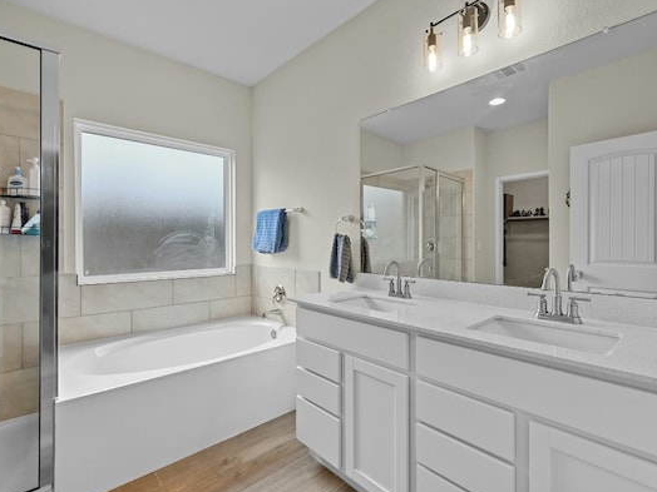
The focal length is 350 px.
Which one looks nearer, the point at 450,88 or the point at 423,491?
the point at 423,491

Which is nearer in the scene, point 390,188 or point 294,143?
point 390,188

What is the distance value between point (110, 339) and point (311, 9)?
8.75 ft

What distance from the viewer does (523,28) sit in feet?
5.03

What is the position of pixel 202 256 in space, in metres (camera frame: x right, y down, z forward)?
(-1.11, 0.09, 3.17)

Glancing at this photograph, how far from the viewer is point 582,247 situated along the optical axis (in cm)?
137

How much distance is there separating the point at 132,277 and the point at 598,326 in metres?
2.94

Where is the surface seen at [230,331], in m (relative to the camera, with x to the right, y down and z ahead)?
(-0.82, 0.72, 3.02)

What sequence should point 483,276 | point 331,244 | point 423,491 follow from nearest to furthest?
point 423,491 < point 483,276 < point 331,244

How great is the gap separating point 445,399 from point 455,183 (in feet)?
3.52

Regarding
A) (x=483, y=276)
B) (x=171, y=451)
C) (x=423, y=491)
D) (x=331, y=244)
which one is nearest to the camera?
(x=423, y=491)

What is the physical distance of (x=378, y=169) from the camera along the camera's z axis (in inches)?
87.2

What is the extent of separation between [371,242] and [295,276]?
0.87 m

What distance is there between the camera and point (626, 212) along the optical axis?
125cm

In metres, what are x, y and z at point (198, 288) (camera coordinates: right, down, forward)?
(-1.11, 0.37, 3.09)

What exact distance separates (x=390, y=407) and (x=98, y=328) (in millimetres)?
2247

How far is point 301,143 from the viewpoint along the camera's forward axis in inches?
110

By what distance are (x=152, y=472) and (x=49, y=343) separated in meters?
0.86

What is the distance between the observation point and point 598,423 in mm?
872

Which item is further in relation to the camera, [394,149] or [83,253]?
[83,253]

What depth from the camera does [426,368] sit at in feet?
4.22

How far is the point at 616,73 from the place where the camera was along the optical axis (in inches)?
50.1

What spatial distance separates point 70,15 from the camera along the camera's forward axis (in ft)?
7.81
